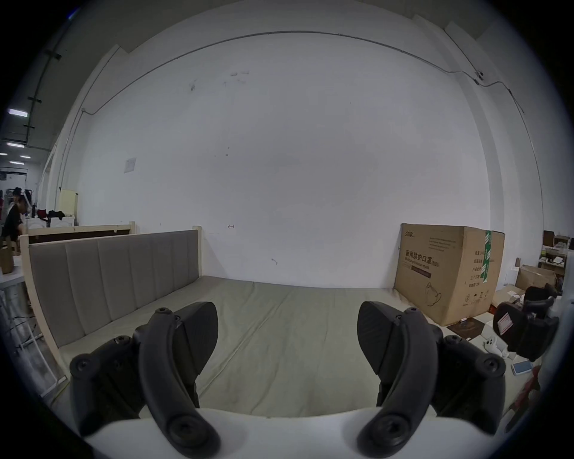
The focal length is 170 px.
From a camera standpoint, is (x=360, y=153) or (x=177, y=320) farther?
(x=360, y=153)

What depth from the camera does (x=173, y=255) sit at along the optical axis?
86.6 centimetres

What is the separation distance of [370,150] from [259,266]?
1.18m

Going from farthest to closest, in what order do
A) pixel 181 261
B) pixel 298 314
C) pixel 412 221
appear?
pixel 412 221 > pixel 181 261 > pixel 298 314

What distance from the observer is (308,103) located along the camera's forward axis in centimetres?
109.9

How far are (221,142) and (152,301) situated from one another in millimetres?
1194

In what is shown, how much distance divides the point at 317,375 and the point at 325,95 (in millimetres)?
1701

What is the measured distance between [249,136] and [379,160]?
3.272ft

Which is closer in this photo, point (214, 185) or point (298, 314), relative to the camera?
point (298, 314)

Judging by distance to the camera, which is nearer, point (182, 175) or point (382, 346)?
point (382, 346)

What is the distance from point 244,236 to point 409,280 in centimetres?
118.2

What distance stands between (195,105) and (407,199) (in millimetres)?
2030

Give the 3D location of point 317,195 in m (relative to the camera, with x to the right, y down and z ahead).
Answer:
(0.207, -0.239, 1.133)

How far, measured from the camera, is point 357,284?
113.6 cm

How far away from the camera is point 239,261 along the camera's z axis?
1194mm

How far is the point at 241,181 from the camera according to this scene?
1168 mm

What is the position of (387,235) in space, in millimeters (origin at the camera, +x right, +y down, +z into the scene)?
(730, 35, 1105)

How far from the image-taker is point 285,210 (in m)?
1.16

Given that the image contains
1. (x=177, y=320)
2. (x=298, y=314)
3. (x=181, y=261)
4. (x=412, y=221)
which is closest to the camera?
(x=177, y=320)

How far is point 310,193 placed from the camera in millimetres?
1137

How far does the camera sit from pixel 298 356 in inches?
18.28

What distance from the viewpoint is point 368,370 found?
0.37 metres

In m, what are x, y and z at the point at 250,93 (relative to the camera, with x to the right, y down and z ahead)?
(-0.316, -1.168, 1.130)
